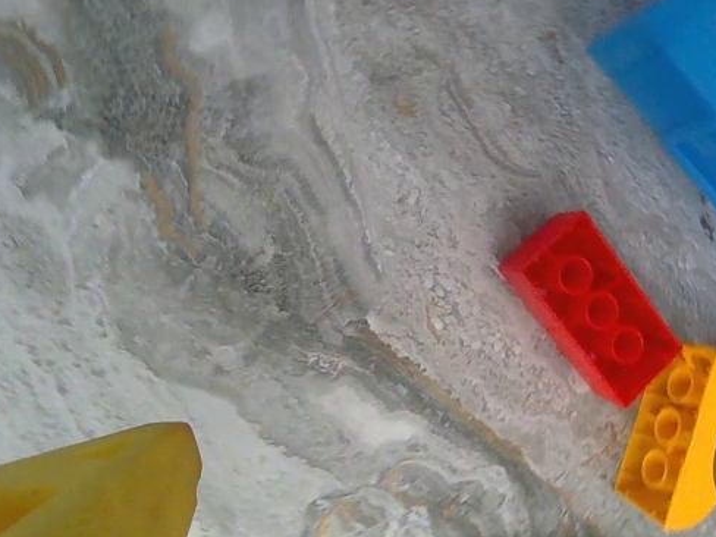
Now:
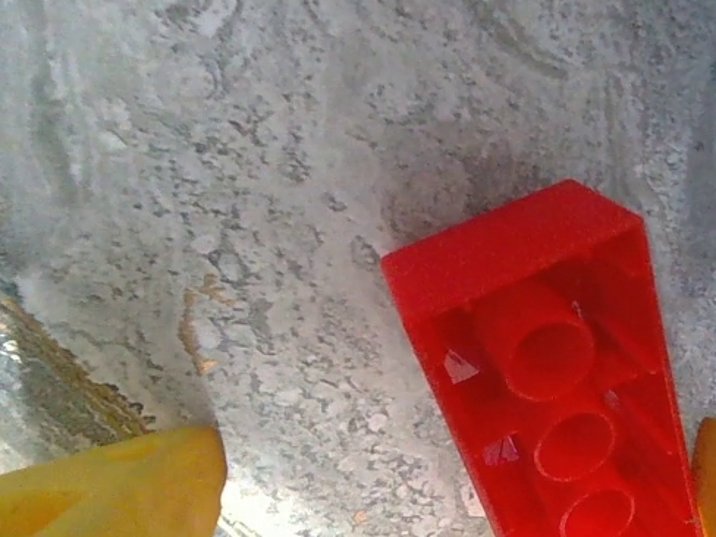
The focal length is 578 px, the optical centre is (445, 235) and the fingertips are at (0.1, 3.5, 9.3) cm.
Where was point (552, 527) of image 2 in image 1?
[609, 355]
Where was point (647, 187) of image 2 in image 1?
[592, 208]
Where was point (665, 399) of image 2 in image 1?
[636, 290]
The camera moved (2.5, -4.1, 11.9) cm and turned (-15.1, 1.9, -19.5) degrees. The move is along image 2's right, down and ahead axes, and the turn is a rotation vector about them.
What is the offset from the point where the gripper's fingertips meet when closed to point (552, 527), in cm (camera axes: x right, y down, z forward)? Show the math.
Same point in image 1: (609, 355)
Lens distortion: small
Without the rotation = (609, 355) rotated by (15.1, -1.9, 19.5) degrees = (562, 246)
Shift in y = 246 - 527 = -281 px
Pixels from centre = 246 - 235 = 11 px
Depth = (focal length * move down - pixels from centre * move ahead) / shift = (578 * (-4.1) - 11 * 11.9) / (-281) = (-2369.8 - 130.9) / (-281) = -2500.7 / (-281) = 8.9 cm
Right of the camera = (x - centre x) * depth / focal length = (552 - 445) * 8.9 / 578 = 1.6 cm
Down from the camera = (y - centre y) * depth / focal length = (527 - 235) * 8.9 / 578 = 4.5 cm
Offset = (right, down, depth) - fingertips = (1.6, 4.5, 8.9) - (0.1, 3.5, 9.3) = (1.5, 1.0, -0.4) cm
If I closed now, would that point be between the fingertips? yes
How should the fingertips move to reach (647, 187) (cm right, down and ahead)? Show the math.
Same point in image 1: (592, 208)
Lens distortion: small
Without the rotation = (592, 208) rotated by (15.1, -1.9, 19.5) degrees = (604, 104)
Shift in y = 104 - 187 = -83 px
Pixels from centre = 104 - 235 = -131 px
Depth = (focal length * move down - pixels from centre * move ahead) / shift = (578 * (-4.1) - (-131) * 11.9) / (-83) = (-2369.8 - (-1558.9)) / (-83) = -810.9 / (-83) = 9.8 cm
Right of the camera = (x - centre x) * depth / focal length = (647 - 445) * 9.8 / 578 = 3.4 cm
Down from the camera = (y - centre y) * depth / focal length = (187 - 235) * 9.8 / 578 = -0.8 cm
Offset = (right, down, depth) - fingertips = (3.4, -0.8, 9.8) - (0.1, 3.5, 9.3) = (3.3, -4.3, 0.5) cm
If I closed now, would that point be between the fingertips? no
